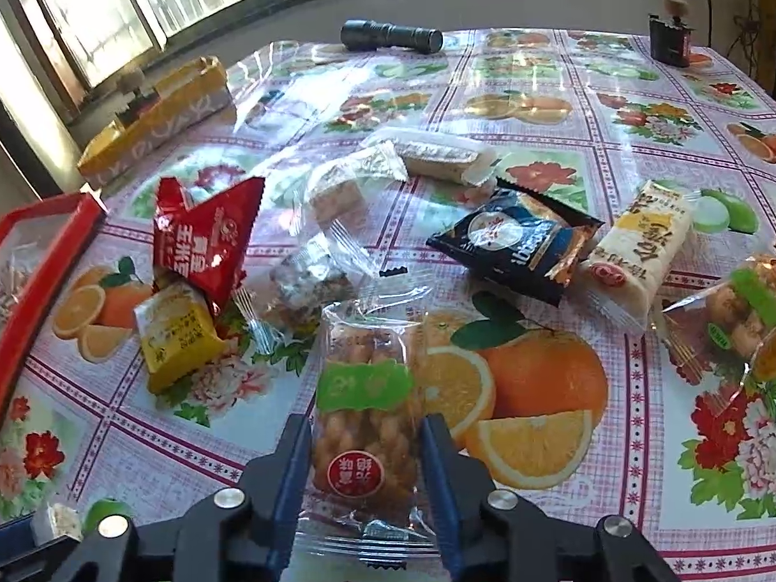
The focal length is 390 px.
Operator: A rangefinder aimed at the black flashlight accidentally measured the cream rice cracker packet at (642, 246) instead. Is the resulting reading for the black flashlight too high or too low?
Robot: too low
Operator: If the only one of the black flashlight and the yellow cake packet at (176, 335) left unmoved is the one nearest the lens, is the yellow cake packet at (176, 335) left unmoved?
Robot: yes
Operator: Which image direction, right or left, takes a centred tool away from the cream rice cracker packet at (642, 246)?
Robot: left
Operator: In an unmirrored copy of the camera image, which side of the black flashlight would the cream rice cracker packet at (642, 246) appear on: left or right?
Robot: right
Operator: If the yellow cake packet at (176, 335) is dragged toward the dark blue packet at (521, 246), which side of the yellow cake packet at (176, 335) trails, left or right?
Robot: left
